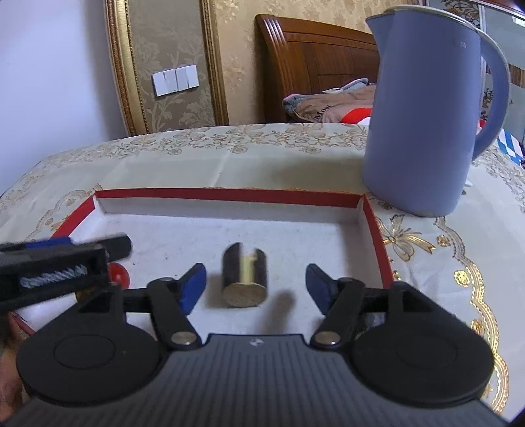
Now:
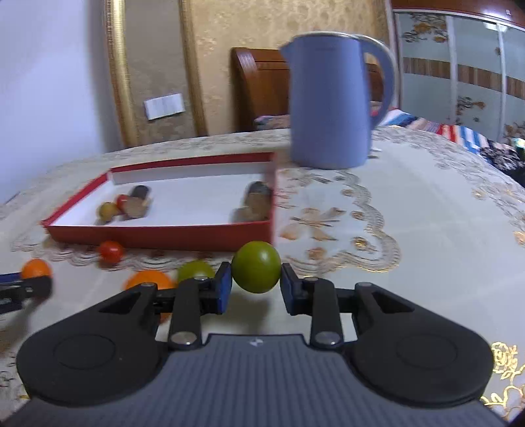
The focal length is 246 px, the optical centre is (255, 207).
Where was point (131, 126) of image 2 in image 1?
[136, 105]
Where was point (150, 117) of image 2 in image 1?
[158, 93]
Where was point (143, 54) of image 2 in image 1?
[150, 18]
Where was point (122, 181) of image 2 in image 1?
[116, 210]
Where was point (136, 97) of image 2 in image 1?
[141, 70]
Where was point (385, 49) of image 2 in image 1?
[503, 58]
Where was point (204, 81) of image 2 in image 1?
[224, 51]
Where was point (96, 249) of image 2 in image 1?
hidden
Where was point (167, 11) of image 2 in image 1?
out of view
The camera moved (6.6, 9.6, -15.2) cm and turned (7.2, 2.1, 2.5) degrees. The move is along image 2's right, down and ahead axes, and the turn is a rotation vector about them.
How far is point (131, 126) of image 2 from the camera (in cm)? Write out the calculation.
In image 1: (136, 105)
Lens distortion: too large to triangulate
Depth by eye ≈ 91.3 cm
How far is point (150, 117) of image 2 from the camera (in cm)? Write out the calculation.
In image 1: (158, 93)
Lens distortion: too large to triangulate
Depth by eye ≈ 96.0 cm
